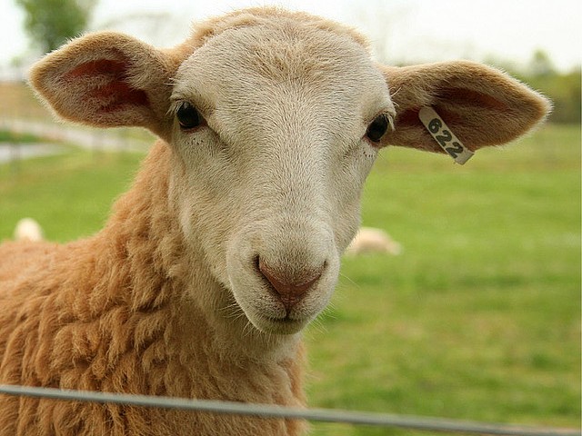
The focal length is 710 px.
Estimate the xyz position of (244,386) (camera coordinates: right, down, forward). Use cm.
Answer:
(-17, 62, 261)

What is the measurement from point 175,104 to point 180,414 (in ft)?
3.57

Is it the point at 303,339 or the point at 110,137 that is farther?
the point at 110,137

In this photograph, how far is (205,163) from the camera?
96.3 inches

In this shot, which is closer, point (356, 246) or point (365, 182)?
point (365, 182)

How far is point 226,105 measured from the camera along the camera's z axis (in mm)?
2354

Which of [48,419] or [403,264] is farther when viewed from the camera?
[403,264]

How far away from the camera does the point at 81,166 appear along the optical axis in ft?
85.1

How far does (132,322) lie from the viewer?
2596 mm

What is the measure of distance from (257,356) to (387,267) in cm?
809

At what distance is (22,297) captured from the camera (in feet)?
9.33

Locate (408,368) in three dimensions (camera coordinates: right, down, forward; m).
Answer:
(1.06, 1.36, 6.40)

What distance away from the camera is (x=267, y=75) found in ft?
7.80

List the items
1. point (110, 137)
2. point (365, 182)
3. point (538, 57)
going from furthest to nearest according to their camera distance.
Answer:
point (538, 57) > point (110, 137) > point (365, 182)

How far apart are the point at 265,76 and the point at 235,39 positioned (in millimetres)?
244

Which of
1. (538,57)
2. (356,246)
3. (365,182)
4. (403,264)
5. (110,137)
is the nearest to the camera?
(365,182)

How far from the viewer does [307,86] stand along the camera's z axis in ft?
7.80

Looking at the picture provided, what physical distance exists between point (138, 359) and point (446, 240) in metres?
12.6

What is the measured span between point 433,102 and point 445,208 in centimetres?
1704

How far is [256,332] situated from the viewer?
2.57m

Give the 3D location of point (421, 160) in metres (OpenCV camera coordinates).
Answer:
(6.00, -2.65, 32.62)

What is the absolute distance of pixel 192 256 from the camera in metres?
2.56

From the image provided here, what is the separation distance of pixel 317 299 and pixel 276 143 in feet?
1.69
